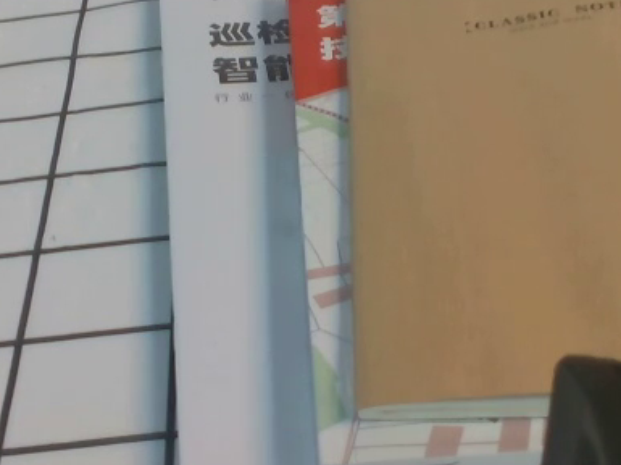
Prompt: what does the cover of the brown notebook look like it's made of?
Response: brown kraft paper or thin card

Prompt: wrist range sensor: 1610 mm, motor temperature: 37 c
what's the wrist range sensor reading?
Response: the wrist range sensor reads 1610 mm.

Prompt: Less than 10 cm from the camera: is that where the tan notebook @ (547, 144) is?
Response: no

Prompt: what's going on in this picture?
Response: a brown notebook, a colorful printed item and a pale booklet with chinese text are lying partly overlapped on a white surface with a black grid, with something dark poking in at the lower right.

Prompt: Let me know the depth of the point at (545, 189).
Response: 29.1 cm

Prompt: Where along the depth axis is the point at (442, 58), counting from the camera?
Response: 34.5 cm

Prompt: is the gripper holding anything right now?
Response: it doesn't look like it's holding anything, though only a dark bit that may be part of it shows at the edge.

